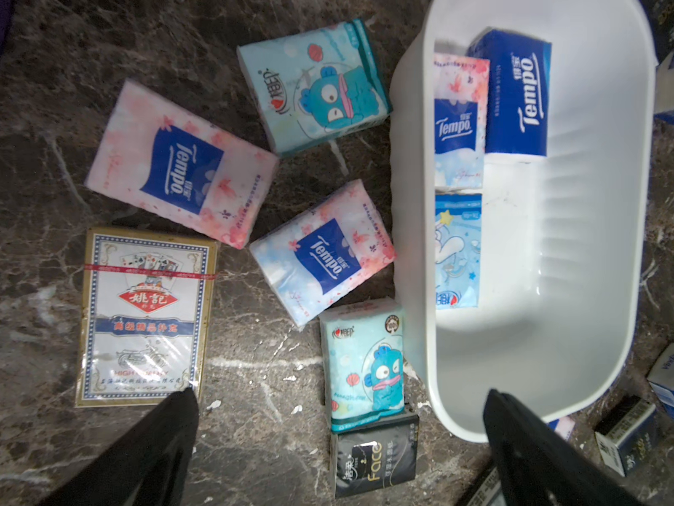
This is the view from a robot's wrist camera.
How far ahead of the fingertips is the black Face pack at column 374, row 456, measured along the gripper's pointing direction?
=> Close to 5.1 centimetres.
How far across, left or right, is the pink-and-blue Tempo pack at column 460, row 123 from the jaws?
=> 6.9 centimetres to the right or so.
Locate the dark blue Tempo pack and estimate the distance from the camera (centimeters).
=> column 515, row 91, 18.2 centimetres
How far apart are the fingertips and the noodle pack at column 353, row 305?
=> There isn't a noodle pack in this view.
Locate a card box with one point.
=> column 144, row 315
